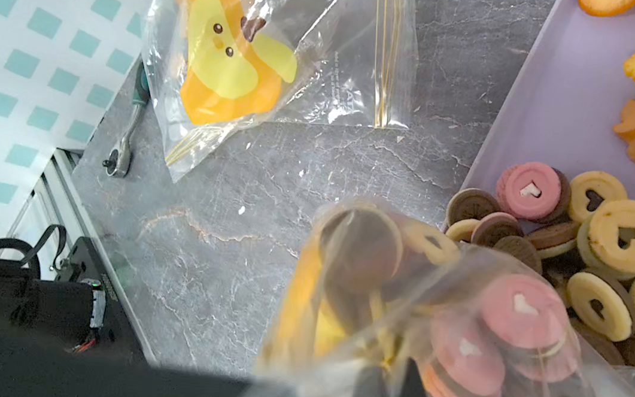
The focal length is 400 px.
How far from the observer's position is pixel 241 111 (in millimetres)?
371

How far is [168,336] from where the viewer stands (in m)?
0.413

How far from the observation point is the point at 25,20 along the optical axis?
0.588 metres

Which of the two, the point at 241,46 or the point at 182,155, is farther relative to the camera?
the point at 182,155

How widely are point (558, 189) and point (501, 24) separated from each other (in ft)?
0.416

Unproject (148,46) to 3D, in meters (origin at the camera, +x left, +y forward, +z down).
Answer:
(0.174, 0.450, -0.152)

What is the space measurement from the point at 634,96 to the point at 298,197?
0.249m

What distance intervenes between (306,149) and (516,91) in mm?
182

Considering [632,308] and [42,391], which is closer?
[42,391]

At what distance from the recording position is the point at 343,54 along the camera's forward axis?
1.005 ft

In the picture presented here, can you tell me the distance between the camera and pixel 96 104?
0.688 meters

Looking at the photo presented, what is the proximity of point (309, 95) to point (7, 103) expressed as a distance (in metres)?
0.515

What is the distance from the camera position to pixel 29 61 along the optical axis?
24.16 inches

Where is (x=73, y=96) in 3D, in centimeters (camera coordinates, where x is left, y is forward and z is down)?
(36.1, 66.7, -14.7)

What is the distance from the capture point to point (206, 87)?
369 millimetres

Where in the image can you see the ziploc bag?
(470, 293)

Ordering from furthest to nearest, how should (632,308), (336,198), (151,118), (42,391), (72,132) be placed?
(72,132)
(151,118)
(336,198)
(632,308)
(42,391)

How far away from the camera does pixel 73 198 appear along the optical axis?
61.1 cm
